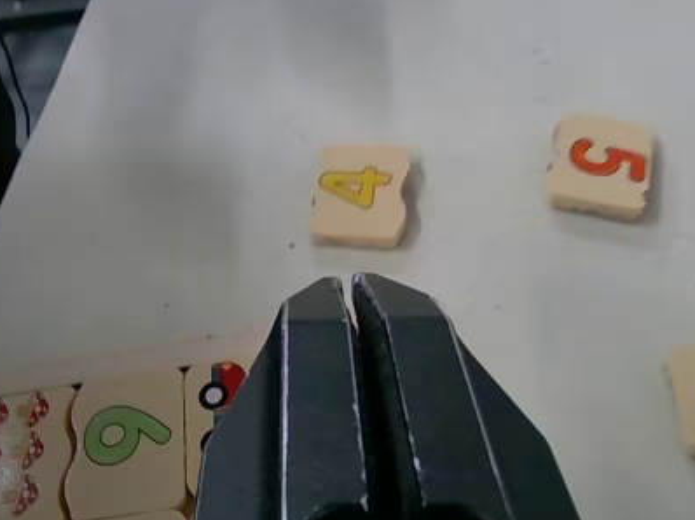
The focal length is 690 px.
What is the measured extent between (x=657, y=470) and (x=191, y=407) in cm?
10.6

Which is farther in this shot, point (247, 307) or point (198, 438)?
point (247, 307)

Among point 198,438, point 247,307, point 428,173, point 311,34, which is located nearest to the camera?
point 198,438

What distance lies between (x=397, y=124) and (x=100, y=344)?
0.379 feet

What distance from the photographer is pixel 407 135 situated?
223 millimetres

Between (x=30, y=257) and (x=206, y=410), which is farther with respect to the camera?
(x=30, y=257)

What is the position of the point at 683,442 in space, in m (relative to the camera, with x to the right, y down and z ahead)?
(0.074, 0.040, 0.158)

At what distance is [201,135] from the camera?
0.23m

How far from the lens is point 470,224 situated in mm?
200

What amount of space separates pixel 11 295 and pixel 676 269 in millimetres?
185

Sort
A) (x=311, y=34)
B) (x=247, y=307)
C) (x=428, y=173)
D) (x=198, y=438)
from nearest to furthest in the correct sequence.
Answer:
(x=198, y=438)
(x=247, y=307)
(x=428, y=173)
(x=311, y=34)

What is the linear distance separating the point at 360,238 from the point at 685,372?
86mm

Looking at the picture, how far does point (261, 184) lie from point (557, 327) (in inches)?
3.81

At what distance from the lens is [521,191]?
20.7 centimetres

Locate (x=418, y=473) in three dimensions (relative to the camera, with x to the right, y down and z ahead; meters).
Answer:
(0.006, 0.019, 0.062)

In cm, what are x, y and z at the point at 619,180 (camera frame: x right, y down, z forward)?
(7.6, -2.2, 20.0)

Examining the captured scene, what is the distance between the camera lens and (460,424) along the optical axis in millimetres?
67

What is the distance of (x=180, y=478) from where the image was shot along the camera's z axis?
15.4 centimetres

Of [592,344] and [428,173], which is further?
[428,173]

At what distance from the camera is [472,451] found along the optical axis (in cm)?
6.4

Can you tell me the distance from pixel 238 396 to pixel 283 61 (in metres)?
0.20

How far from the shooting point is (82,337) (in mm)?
184

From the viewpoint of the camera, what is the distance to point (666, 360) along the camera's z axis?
0.558 ft
